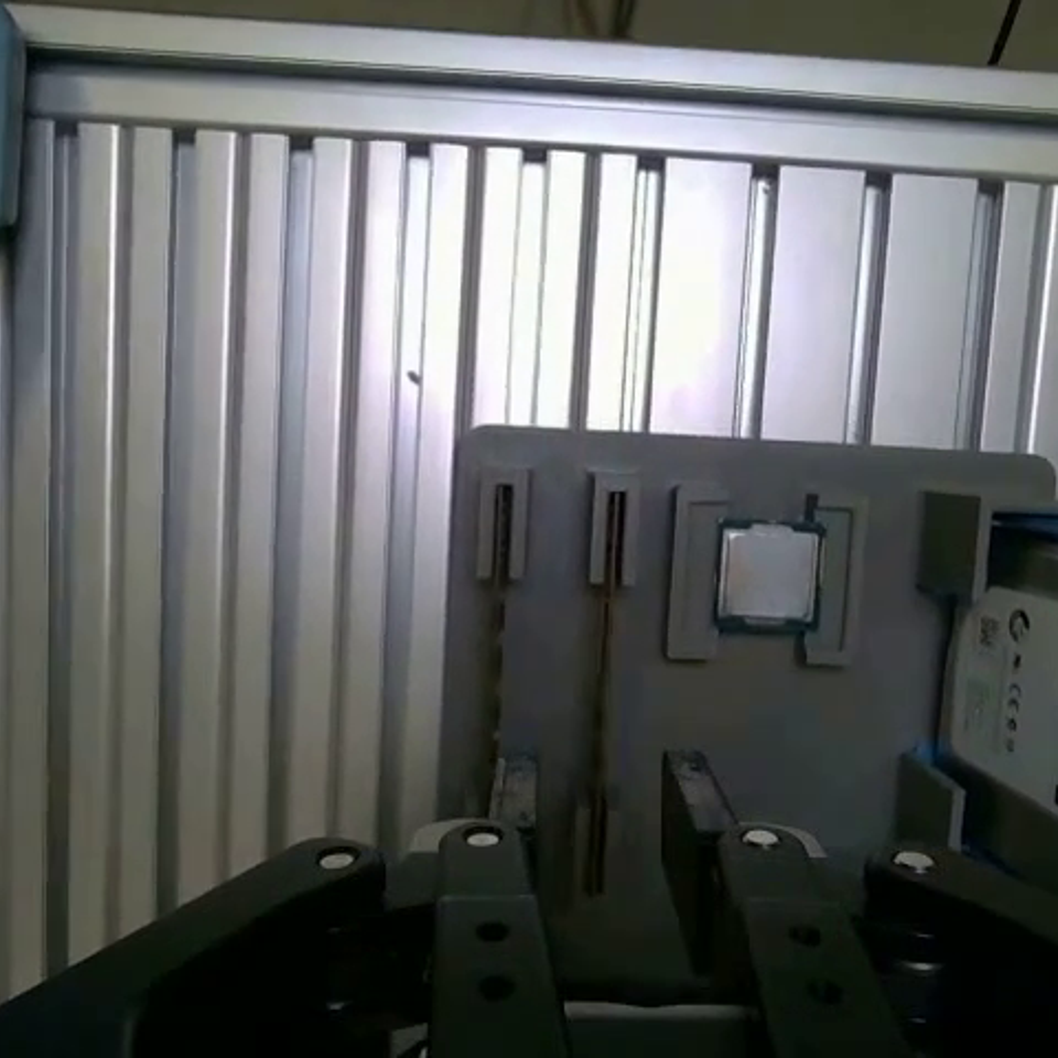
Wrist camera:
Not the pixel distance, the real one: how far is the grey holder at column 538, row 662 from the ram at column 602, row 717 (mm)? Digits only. 29
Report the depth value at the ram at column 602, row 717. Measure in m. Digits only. 0.298
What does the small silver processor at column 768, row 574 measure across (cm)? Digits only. 3.3
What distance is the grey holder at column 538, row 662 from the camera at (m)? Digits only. 0.300
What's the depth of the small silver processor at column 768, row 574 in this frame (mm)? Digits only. 288
